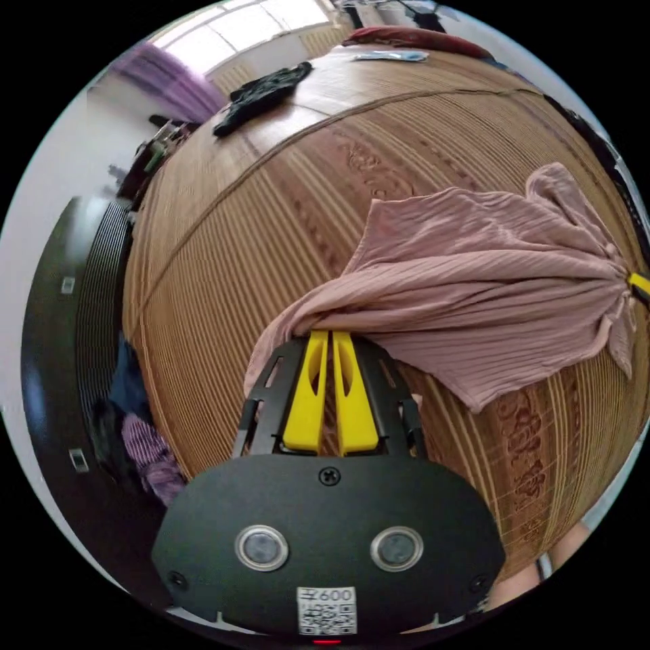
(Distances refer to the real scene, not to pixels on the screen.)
What's the spatial distance between point <466, 440> and point <477, 457>? Round it.
2 centimetres
How far does point <208, 267> lie from the point of view of this shot? Round it.
22 centimetres
Estimate depth: point <466, 440>. Round it.
11 centimetres
In this picture, how far from the camera is point <488, 420>? Round it.
11 centimetres
Looking at this photo, what's the depth of point <477, 457>? Round it.
11 centimetres
need distance point <475, 439> to point <418, 385>
Round it.
7 centimetres
